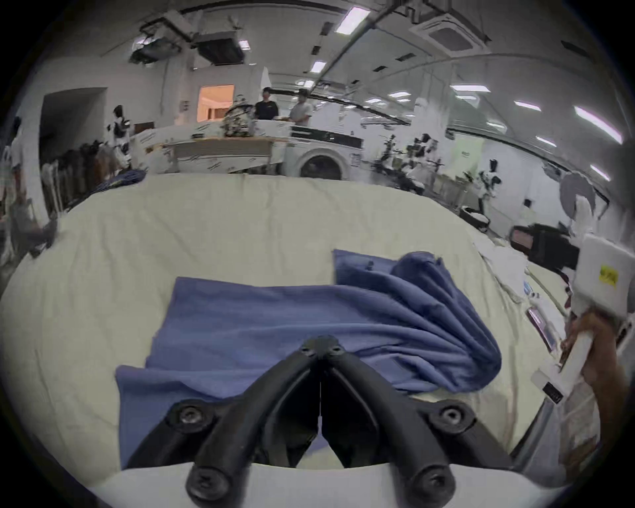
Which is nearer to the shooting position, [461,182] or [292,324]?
[292,324]

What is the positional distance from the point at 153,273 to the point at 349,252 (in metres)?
0.356

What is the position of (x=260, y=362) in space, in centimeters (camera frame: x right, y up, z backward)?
(-6.2, -11.8, -17.8)

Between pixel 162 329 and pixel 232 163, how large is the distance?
1408mm

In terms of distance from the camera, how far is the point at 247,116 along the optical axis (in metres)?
1.011

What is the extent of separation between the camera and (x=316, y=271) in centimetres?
31.5

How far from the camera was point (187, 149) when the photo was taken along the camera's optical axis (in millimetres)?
1009

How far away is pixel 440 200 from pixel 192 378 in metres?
5.688

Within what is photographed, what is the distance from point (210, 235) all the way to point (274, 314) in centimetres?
22.3

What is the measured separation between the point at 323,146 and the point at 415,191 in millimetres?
3474

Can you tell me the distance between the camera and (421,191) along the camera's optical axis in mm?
3839

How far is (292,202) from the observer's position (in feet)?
1.788

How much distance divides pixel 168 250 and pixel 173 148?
1316 mm

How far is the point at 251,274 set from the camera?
0.920ft

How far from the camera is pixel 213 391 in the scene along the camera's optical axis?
0.447ft

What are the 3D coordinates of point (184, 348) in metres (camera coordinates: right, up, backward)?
(-0.151, -0.106, -0.161)

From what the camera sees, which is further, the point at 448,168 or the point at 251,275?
the point at 448,168

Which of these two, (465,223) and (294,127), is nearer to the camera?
(465,223)

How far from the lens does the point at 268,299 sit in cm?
24.4

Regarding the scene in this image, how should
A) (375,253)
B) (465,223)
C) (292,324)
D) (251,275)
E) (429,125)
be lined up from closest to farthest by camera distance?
(292,324)
(251,275)
(375,253)
(465,223)
(429,125)

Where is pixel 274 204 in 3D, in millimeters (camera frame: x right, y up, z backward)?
(-122, 142, -513)

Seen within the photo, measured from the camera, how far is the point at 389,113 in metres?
5.727

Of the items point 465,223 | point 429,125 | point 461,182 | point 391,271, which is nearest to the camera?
point 391,271
